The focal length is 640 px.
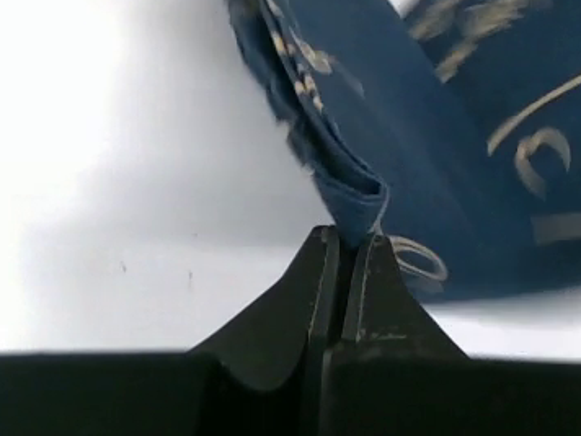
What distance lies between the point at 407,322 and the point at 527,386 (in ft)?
0.20

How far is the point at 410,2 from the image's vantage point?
0.54 metres

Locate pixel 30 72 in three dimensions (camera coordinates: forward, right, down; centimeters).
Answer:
(43.2, -16.7, -9.5)

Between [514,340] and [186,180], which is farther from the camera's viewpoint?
[514,340]

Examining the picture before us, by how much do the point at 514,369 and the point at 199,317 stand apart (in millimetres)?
445

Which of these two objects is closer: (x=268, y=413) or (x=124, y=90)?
(x=268, y=413)

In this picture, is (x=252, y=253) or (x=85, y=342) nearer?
(x=85, y=342)

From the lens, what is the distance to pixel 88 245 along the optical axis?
0.44m

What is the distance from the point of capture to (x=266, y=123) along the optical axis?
0.49m

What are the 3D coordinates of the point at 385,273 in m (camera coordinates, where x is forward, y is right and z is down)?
(0.115, 0.017, 0.010)

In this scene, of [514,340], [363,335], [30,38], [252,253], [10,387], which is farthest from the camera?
[514,340]

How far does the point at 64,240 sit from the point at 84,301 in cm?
4.1

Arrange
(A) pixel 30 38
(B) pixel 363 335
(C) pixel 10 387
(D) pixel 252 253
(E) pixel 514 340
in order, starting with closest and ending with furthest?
(C) pixel 10 387 < (B) pixel 363 335 < (A) pixel 30 38 < (D) pixel 252 253 < (E) pixel 514 340

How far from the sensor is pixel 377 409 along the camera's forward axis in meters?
0.03

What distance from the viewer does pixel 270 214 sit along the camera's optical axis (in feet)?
1.61

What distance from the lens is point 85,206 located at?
44.2 cm

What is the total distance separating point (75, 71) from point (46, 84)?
2.0 centimetres

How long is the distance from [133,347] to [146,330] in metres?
0.01

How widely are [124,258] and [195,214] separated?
0.182ft

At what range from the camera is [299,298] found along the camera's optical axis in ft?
0.34

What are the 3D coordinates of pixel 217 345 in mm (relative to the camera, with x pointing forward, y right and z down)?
(87, -9, 16)

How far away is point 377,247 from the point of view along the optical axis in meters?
0.13

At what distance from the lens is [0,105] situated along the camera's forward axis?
42.5cm
